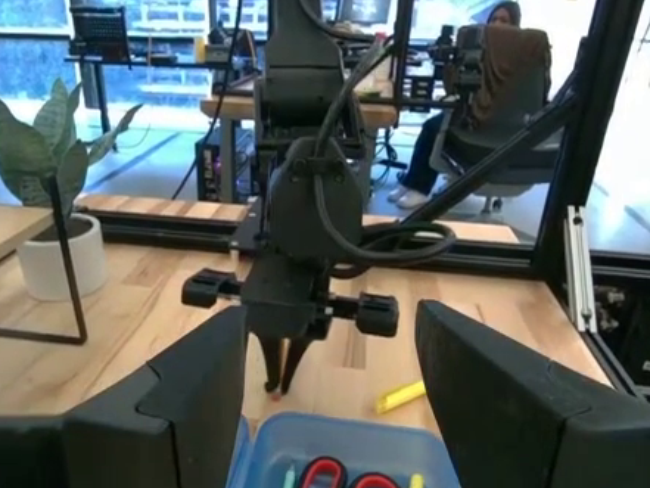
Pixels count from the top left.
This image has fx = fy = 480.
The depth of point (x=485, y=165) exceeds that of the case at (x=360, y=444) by 24.8 cm.
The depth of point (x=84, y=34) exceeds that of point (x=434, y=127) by 116.2 cm.
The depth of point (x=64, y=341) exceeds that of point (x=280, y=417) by 11.4 cm.
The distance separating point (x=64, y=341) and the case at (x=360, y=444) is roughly 32.0 cm.
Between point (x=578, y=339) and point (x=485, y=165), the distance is 22.4 cm.
